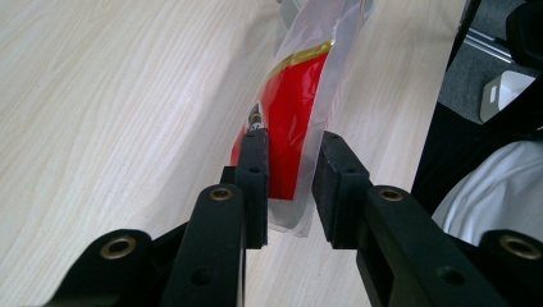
**What's the camera depth reading for the spot at pixel x=236, y=236? (in cm) Leave out the unit.**
6.2

**what is distance of the spot at pixel x=542, y=131 to the camera
(in cm) Leave out the unit.**
41.4

**Of the two, the spot at pixel x=343, y=220 and the spot at pixel x=219, y=132, which one is farther back?**
spot at pixel x=219, y=132

**What's the depth of the spot at pixel x=97, y=221 in this frame? (in cm) Leave out the unit.**
27.6

**I need the actual distance from the spot at pixel x=219, y=132 to the spot at pixel x=28, y=63, not the on-screen one. (in cm) Leave out the unit.**
22.8

**What is the direct line distance between the spot at pixel x=343, y=220 and the spot at pixel x=542, y=131? (in cm) Leave out the unit.**
50.7

**Can you tell if the spot at pixel x=28, y=63 is more than 70 centimeters away from the camera?**
No

